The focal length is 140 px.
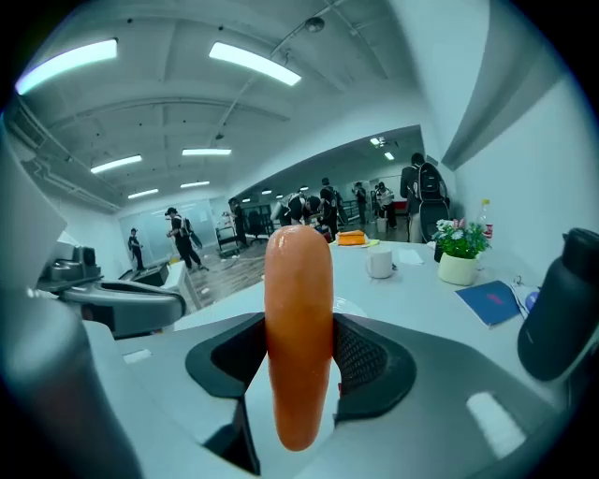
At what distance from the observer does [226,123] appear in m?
2.546

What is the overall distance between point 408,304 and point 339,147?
293.2cm

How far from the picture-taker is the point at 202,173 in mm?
4470

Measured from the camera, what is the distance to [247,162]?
4268mm

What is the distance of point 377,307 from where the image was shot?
0.295 meters

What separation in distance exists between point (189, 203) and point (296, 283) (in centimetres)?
602.4

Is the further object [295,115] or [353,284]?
[295,115]

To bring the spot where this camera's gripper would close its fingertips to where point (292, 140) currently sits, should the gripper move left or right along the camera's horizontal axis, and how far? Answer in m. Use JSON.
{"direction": "left", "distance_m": 0.164}

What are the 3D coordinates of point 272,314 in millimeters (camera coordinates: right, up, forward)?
(-17, -47, 84)

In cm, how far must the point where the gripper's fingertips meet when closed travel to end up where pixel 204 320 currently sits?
37.9

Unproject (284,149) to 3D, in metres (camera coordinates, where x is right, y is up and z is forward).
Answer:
(-0.392, 2.330, 3.181)

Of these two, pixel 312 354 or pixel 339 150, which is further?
pixel 339 150

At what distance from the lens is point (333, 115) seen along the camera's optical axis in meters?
2.168

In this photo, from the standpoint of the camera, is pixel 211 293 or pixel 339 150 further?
pixel 339 150

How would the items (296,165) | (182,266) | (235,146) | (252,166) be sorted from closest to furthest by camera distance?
(182,266), (296,165), (235,146), (252,166)

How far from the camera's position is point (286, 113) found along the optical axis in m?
2.603

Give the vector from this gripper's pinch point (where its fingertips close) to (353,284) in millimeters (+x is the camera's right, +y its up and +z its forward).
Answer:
(171, -79, 301)

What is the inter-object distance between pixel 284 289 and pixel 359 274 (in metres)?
0.439

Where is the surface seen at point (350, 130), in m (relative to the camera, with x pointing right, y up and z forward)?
(0.915, 2.006, 2.085)

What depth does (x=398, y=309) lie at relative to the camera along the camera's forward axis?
10.66 inches

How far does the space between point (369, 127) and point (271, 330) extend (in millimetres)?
2929

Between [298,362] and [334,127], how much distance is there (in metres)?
3.215

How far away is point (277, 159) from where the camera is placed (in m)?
3.430

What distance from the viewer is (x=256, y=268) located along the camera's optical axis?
2549 mm

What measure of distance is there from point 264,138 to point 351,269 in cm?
445.5

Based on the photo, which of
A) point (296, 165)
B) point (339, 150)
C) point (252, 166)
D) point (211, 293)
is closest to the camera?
point (211, 293)

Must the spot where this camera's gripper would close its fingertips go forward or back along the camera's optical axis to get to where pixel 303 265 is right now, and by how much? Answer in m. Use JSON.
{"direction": "back", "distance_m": 0.020}
